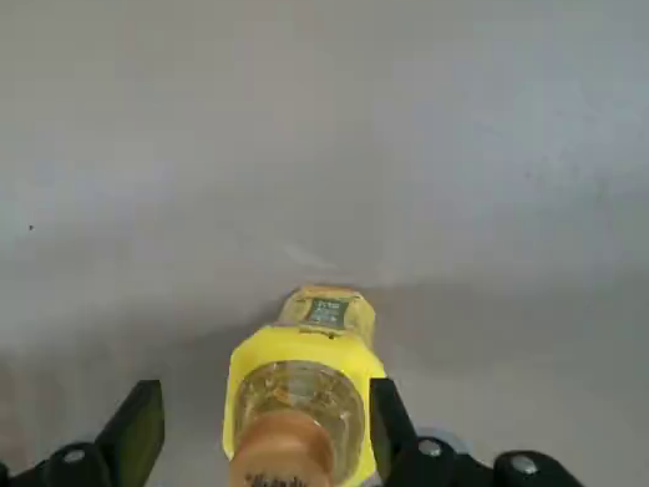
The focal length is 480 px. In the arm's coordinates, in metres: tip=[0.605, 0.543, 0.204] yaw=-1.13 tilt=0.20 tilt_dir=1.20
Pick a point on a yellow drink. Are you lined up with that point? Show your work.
Yellow drink: pixel (300, 400)
Where the gripper would land: (272, 387)
Gap right in the picture ≈ 0.010 m
Gap up in the picture ≈ -0.004 m
Picture right, in the arm's axes = (cos(yaw), sin(yaw)) = (cos(-1.13), sin(-1.13)) = (0.427, -0.904)
Picture up, in the arm's axes = (-sin(yaw), cos(yaw)) = (0.904, 0.427)
Move = gap right · picture right + gap up · picture up = 0.010 · (0.427, -0.904) + (-0.004) · (0.904, 0.427) = (0.001, -0.011) m
New position = tip + move = (0.605, 0.543) + (0.001, -0.011) = (0.606, 0.532) m
Length of the move = √(0.001² + (-0.011)²) = 0.011 m
Lined up (within 0.02 m)? 0.011 < 0.02, so yes
